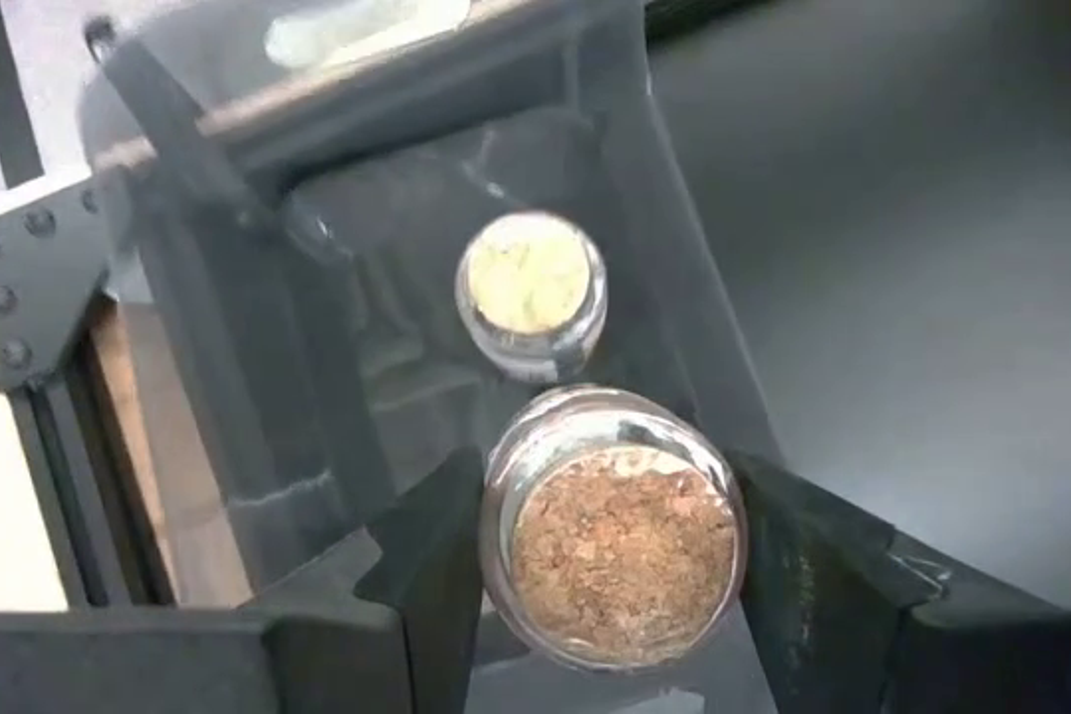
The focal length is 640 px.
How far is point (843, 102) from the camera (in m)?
0.229
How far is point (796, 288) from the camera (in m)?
0.220
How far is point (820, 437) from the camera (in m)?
0.212
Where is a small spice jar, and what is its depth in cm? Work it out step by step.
Location: (530, 268)
Edge pixels: (457, 296), (607, 296)
Apparent size = 607 - 457 = 150 px
True size ≈ 3.9 cm
Distance from the camera = focal length · true size / apparent size = 640 · 3.9 / 150 = 16.6 cm
